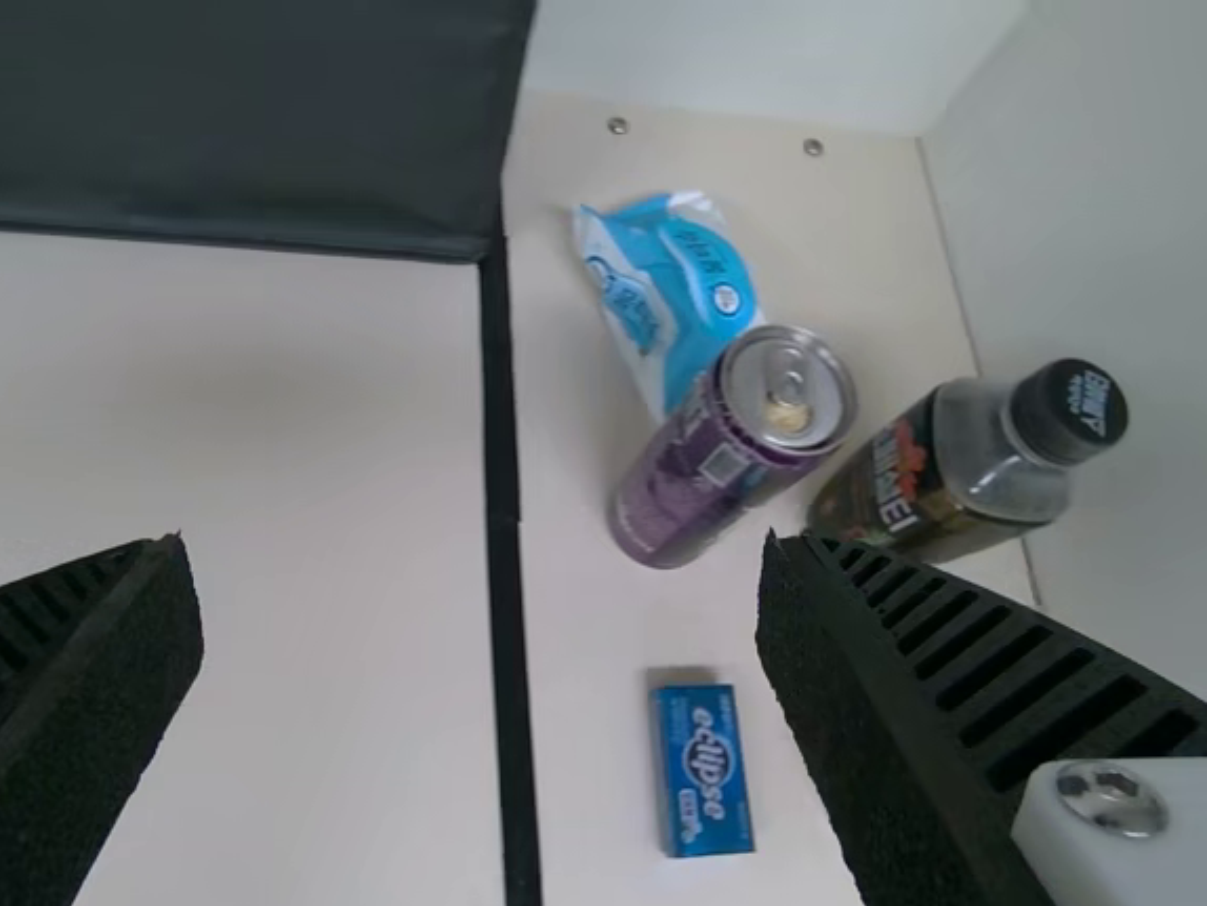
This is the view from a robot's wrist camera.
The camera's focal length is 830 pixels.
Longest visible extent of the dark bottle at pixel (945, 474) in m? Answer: Around 0.160 metres, longest side.
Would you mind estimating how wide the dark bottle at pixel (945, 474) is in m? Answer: Best guess: 0.073 metres.
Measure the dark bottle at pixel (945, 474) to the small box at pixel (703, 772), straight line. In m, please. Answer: It comes to 0.171 metres.
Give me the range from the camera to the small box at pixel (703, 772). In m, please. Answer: 0.382 metres from the camera.
